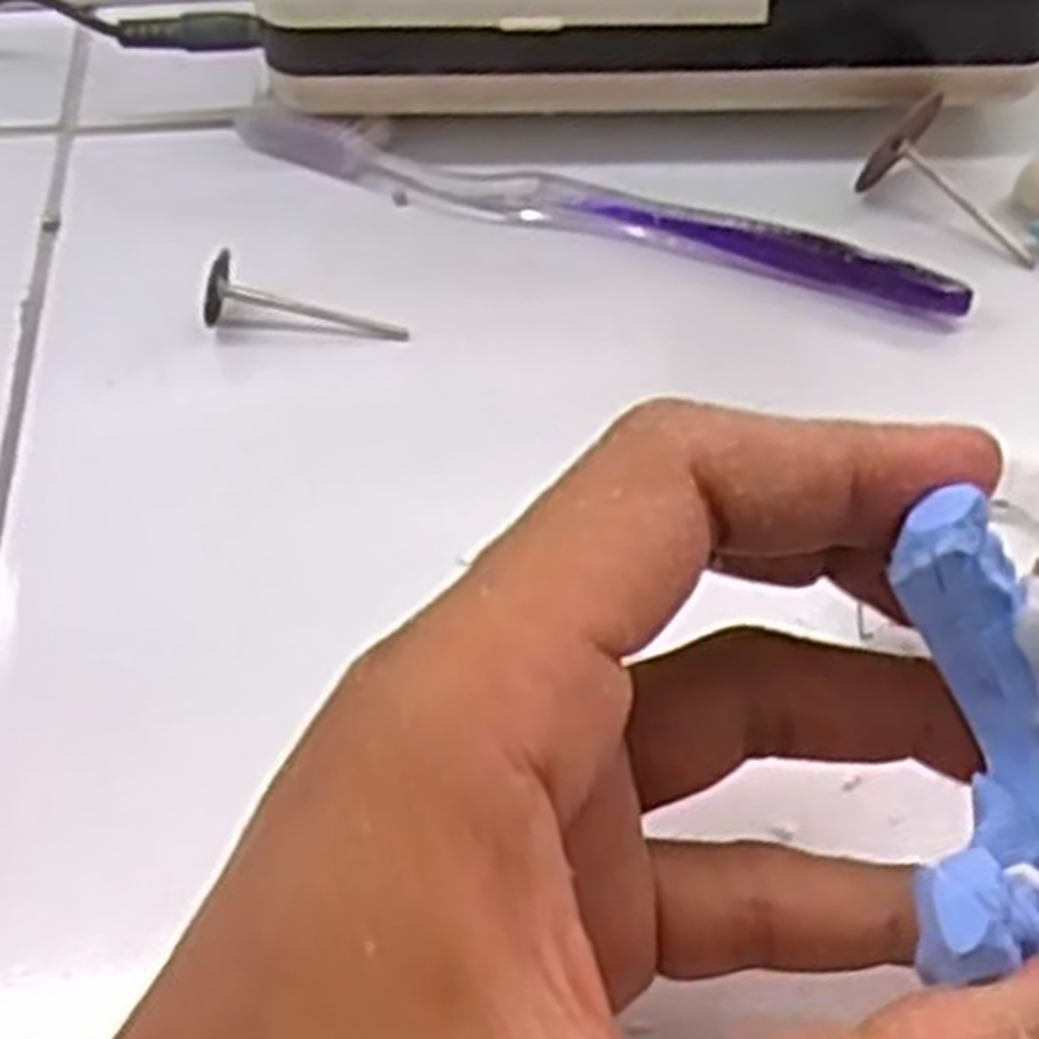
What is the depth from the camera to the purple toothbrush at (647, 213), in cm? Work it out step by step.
Edges: (237, 127), (972, 299)
Actual size across the view ≈ 18.4 cm
Size in pixels = √((972 - 237)² + (299 - 127)²) = 755 px
Focal length ≈ 1430 px
Distance = focal length × actual size / size in pixels = 1430 × 18.4 / 755 = 34.9 cm
